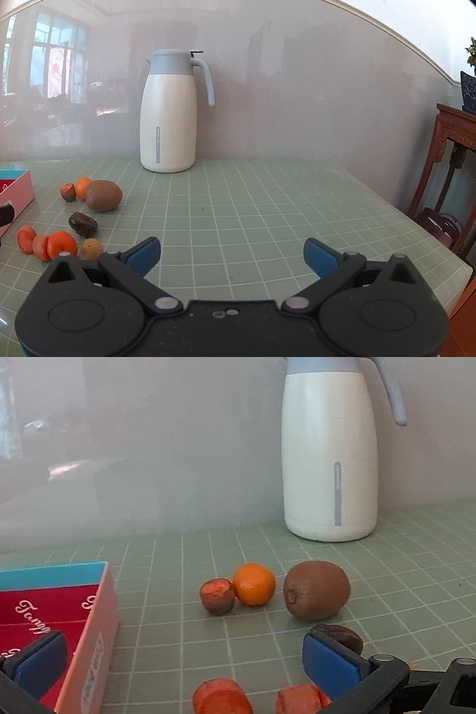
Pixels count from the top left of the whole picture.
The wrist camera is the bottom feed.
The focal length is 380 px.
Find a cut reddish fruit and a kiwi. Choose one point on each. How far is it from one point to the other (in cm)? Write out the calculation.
Cut reddish fruit: pixel (217, 595), depth ≈ 32.2 cm
Kiwi: pixel (317, 589), depth ≈ 28.6 cm
Difference across the image ≈ 7.7 cm
Depth difference = 32.2 − 28.6 = 3.6 cm
Total distance = √(difference across the image² + depth difference²) = √(7.7² + 3.6²) = 8.5 cm
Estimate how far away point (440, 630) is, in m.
0.253
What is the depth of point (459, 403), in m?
0.495
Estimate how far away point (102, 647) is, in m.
0.259
